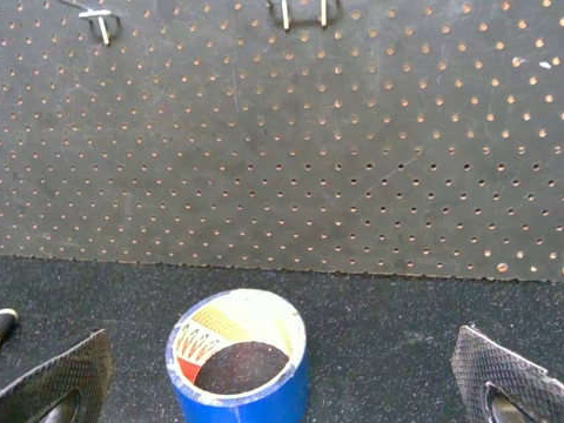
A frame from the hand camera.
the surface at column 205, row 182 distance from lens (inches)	14.1
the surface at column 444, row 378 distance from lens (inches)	10.1
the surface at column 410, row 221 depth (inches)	13.2
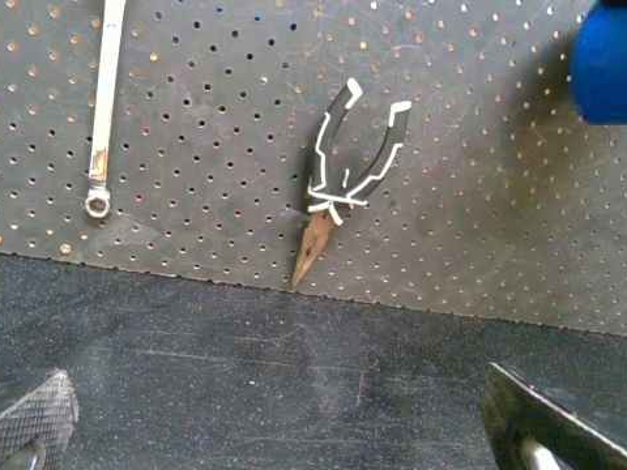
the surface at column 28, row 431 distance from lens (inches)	3.1
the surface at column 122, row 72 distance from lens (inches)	11.2
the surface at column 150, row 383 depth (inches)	10.1
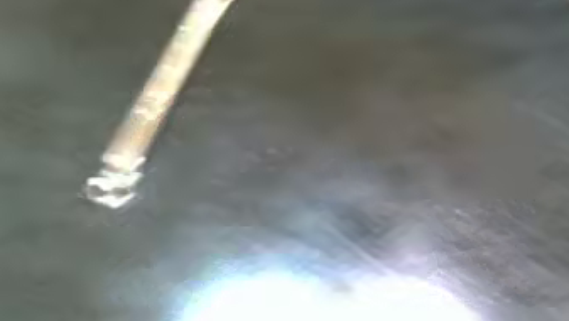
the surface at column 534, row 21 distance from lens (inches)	14.9
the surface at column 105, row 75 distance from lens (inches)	15.7
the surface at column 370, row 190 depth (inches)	14.9
